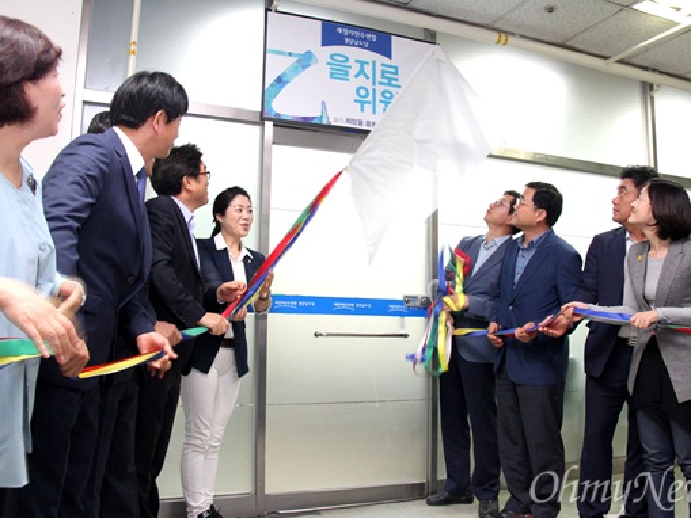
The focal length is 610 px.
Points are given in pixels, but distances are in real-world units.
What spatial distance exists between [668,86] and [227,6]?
3.57 m

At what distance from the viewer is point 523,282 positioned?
3271 mm

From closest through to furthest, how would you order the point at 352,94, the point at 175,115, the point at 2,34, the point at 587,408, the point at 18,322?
the point at 18,322, the point at 2,34, the point at 175,115, the point at 587,408, the point at 352,94

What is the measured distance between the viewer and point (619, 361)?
297 cm

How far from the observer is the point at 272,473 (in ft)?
11.5

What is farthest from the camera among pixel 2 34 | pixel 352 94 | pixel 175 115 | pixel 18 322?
pixel 352 94

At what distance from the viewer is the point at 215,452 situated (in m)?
2.92

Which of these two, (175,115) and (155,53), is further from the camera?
(155,53)

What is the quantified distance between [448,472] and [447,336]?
814 millimetres

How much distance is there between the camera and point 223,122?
141 inches

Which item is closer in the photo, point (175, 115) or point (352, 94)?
point (175, 115)

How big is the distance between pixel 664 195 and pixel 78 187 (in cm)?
243

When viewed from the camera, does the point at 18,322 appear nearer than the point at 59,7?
Yes

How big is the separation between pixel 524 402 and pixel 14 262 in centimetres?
258

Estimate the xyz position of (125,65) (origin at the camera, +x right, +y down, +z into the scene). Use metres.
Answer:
(-1.22, -1.07, 3.40)

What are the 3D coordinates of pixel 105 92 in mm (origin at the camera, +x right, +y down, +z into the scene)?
(-1308, -906, 3339)

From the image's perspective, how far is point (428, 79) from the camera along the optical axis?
2316 millimetres

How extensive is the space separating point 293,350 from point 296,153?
3.93ft

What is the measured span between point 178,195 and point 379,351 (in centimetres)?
167

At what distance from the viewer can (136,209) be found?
1.76m

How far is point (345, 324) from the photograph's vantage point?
377cm

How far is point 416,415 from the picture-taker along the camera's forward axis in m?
3.92

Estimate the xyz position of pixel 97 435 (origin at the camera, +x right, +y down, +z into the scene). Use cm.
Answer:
(-70, 50, 172)
